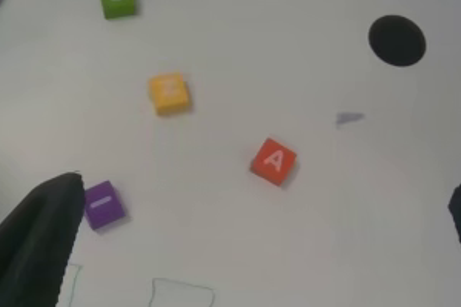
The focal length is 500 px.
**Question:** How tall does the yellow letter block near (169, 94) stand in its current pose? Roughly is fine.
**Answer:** 17 mm.

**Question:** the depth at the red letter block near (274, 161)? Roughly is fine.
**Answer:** 427 mm.

